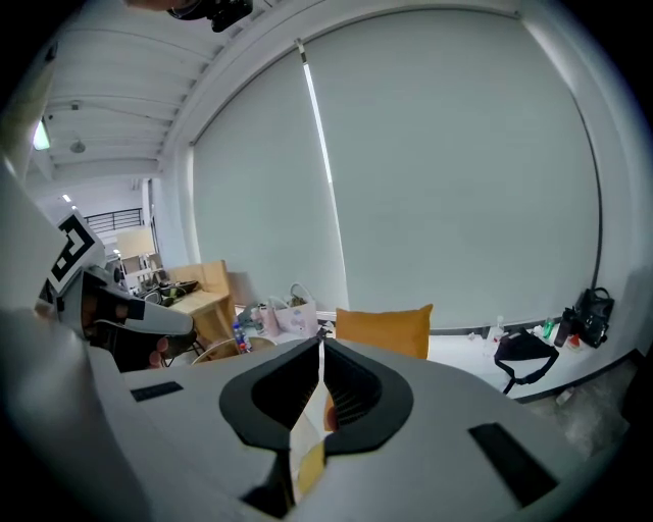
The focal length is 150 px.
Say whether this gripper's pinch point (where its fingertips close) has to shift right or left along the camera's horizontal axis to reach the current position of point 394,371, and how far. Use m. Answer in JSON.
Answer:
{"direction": "right", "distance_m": 0.043}

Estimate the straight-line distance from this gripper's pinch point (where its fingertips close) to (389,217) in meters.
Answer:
0.715

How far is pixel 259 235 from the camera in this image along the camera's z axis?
3.601ft

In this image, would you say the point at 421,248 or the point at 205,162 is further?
the point at 205,162

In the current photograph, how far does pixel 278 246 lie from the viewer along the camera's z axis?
1055 mm

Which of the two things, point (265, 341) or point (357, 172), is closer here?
point (357, 172)

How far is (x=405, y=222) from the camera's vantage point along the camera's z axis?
66.5 centimetres

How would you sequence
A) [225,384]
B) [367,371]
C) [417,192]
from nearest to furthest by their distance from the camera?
1. [225,384]
2. [367,371]
3. [417,192]

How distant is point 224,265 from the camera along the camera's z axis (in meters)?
1.102

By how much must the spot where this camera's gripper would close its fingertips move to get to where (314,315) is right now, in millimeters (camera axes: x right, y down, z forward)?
(-63, 315, 920)

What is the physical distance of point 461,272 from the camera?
60.0cm

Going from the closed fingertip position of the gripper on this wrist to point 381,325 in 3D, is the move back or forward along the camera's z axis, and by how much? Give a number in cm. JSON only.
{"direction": "forward", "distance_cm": 39.9}

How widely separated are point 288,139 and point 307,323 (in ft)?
3.997

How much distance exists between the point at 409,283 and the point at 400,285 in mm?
48

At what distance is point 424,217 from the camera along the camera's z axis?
622 millimetres

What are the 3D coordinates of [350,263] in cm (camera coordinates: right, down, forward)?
(13.8, 0.8, 82.9)

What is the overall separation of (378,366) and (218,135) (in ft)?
6.393

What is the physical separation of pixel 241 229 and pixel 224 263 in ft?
0.995

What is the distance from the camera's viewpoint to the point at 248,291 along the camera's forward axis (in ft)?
4.262

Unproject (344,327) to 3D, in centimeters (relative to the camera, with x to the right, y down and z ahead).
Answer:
(7.7, 26.1, 58.3)

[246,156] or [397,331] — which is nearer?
[397,331]

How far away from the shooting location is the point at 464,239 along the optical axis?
563 millimetres

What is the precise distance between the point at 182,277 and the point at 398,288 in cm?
229.5

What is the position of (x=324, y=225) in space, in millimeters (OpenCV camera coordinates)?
(0, -212, 887)

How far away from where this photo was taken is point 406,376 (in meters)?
0.061

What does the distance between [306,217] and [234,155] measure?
3.001 feet

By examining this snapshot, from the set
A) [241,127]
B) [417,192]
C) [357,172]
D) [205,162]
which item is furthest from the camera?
[205,162]
